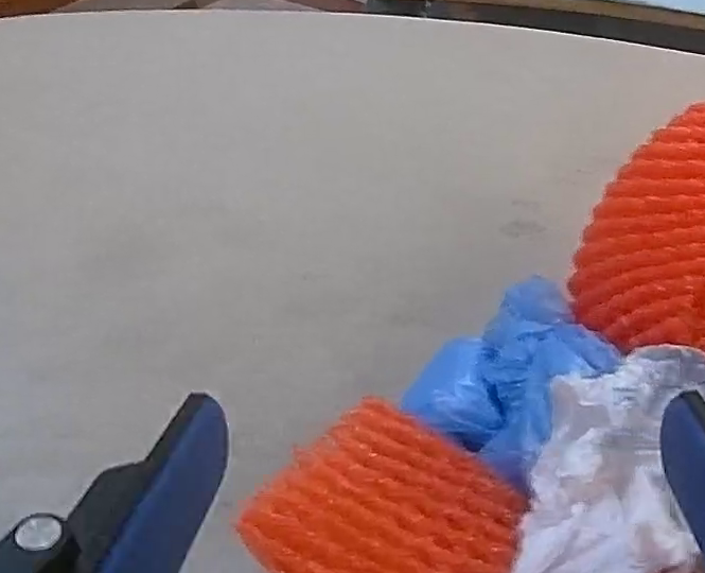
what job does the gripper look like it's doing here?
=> Probably picking up or sorting packaging scraps
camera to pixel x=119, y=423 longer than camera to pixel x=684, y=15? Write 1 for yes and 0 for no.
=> 0
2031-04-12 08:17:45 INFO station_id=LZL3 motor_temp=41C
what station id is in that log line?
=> LZL3
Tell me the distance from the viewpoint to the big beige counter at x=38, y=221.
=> Maybe 36 cm.
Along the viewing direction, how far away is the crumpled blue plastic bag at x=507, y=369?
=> I'd estimate 20 cm.
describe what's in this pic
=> Two gripper fingers are over a pale flat surface with orange foam netting, crumpled blue plastic and a crinkled whitish piece of material.
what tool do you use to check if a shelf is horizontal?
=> A spirit level
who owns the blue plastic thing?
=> Can't tell from the photo
